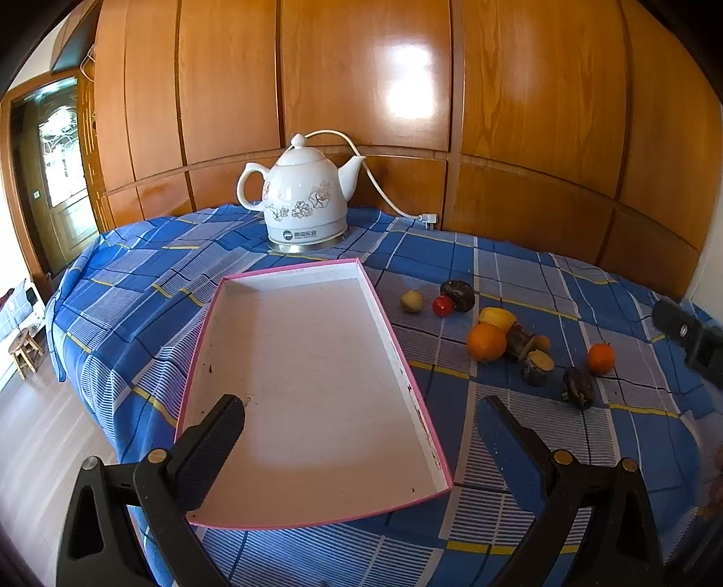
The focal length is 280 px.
**Question:** Which is the far one, the spot at pixel <289, 451> or the spot at pixel <269, 270>?
**Answer:** The spot at pixel <269, 270>.

**Question:** Which is the far one, the spot at pixel <451, 398> or the spot at pixel <270, 196>?
**Answer:** The spot at pixel <270, 196>.

**Question:** Which is the far one, the spot at pixel <289, 534> or the spot at pixel <468, 156>?
**Answer:** The spot at pixel <468, 156>.

**Question:** What is the depth value of the spot at pixel <594, 363>? A rough figure will do. Say it as you would aloud.
**Answer:** Two hundred thirty-three millimetres.

